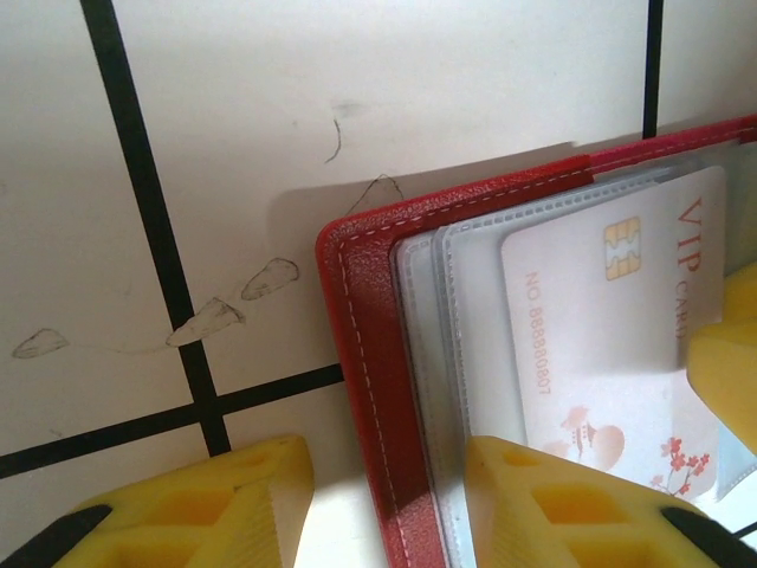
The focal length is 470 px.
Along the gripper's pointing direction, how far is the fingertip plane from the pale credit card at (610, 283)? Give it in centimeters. 1.6 centimeters
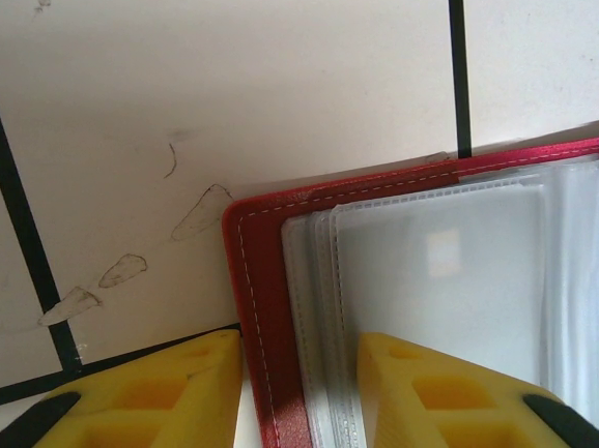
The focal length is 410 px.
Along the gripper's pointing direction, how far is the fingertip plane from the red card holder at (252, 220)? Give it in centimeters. 0.7 centimeters
